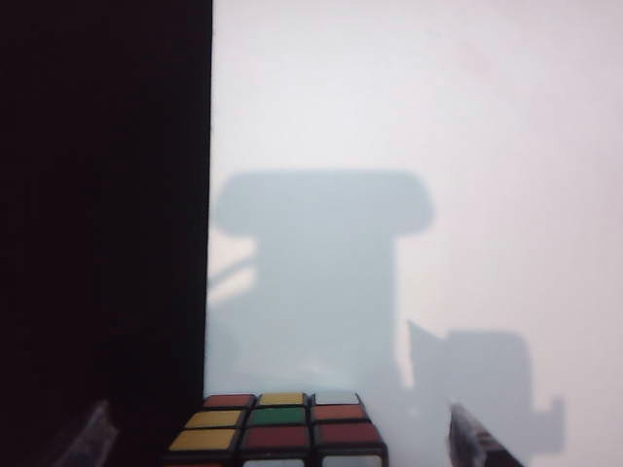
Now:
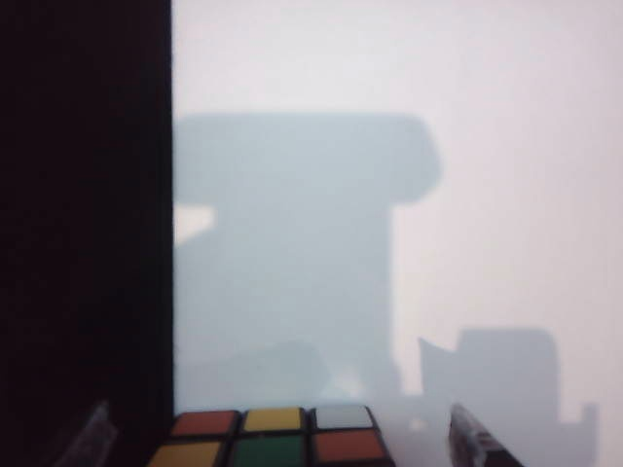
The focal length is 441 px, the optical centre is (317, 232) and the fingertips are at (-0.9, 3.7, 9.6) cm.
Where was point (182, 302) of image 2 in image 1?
[214, 308]
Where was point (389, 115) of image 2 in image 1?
[387, 170]
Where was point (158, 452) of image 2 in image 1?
[189, 422]
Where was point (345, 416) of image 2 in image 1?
[338, 398]
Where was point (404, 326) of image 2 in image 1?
[402, 328]
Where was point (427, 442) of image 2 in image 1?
[416, 426]
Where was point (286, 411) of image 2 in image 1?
[292, 394]
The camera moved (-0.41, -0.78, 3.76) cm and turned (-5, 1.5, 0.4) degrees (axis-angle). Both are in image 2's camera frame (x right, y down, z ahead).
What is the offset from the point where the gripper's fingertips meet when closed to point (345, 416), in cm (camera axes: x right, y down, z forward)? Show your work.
Match in image 1: (338, 398)
Lens distortion: small
Without the rotation = (338, 398) rotated by (5, -1.5, -0.4) degrees = (327, 355)
Shift in y = 355 - 416 = -61 px
Pixels from centre = 355 - 232 = 123 px
Depth = (focal length * move down - pixels from centre * move ahead) / shift = (441 * (-0.78) - 123 * 3.76) / (-61) = (-343.98 - 462.48) / (-61) = -806.46 / (-61) = 13.2 cm
Right of the camera = (x - centre x) * depth / focal length = (345 - 317) * 13.2 / 441 = 0.8 cm
Down from the camera = (y - centre y) * depth / focal length = (416 - 232) * 13.2 / 441 = 5.5 cm
From the fingertips = (right, down, depth) - fingertips = (0.8, 5.5, 13.2) - (-0.9, 3.7, 9.6) = (1.7, 1.8, 3.6) cm
Would the fingertips close on that exact spot? no
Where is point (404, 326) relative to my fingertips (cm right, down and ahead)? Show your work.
Match in image 1: (402, 328)
Lens distortion: small
Without the rotation = (402, 328) rotated by (5, -1.5, -0.4) degrees = (389, 287)
Shift in y = 287 - 326 = -39 px
Pixels from centre = 287 - 232 = 55 px
Depth = (focal length * move down - pixels from centre * move ahead) / shift = (441 * (-0.78) - 55 * 3.76) / (-39) = (-343.98 - 206.8) / (-39) = -550.78 / (-39) = 14.1 cm
Right of the camera = (x - centre x) * depth / focal length = (404 - 317) * 14.1 / 441 = 2.8 cm
Down from the camera = (y - centre y) * depth / focal length = (326 - 232) * 14.1 / 441 = 3.0 cm
From the fingertips = (right, down, depth) - fingertips = (2.8, 3.0, 14.1) - (-0.9, 3.7, 9.6) = (3.7, -0.7, 4.5) cm
Would the fingertips close on that exact spot? no
